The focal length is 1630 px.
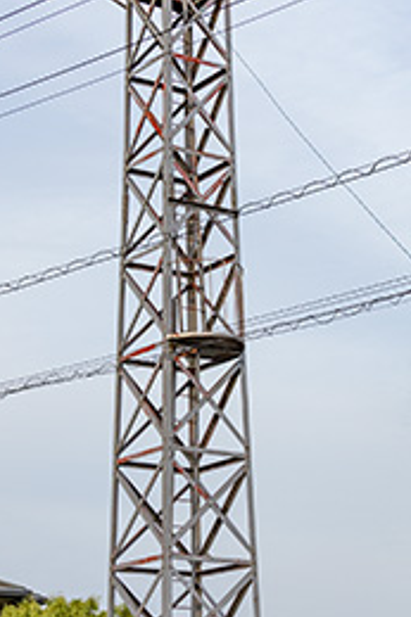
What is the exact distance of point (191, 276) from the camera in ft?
79.5

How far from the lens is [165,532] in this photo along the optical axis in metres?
22.2

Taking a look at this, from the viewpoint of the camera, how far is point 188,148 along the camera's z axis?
81.0 ft

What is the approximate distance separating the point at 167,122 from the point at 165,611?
23.3 feet

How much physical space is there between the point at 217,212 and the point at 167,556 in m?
5.29

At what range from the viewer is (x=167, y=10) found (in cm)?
2449

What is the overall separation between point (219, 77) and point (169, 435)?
590 cm

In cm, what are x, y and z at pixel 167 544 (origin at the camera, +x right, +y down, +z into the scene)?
(-52, 322, 2220)

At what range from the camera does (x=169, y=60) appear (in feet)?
79.6

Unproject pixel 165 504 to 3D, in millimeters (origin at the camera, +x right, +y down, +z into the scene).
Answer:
(-555, 2688, 22323)

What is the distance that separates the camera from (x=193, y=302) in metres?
24.2

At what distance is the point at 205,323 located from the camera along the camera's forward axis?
2406 cm

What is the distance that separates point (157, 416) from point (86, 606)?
993 cm

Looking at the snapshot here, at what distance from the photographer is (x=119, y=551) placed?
23267 millimetres

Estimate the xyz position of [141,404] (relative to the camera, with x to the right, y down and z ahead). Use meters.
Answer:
(-0.92, 1.39, 23.44)

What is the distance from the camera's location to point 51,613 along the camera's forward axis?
31867 mm
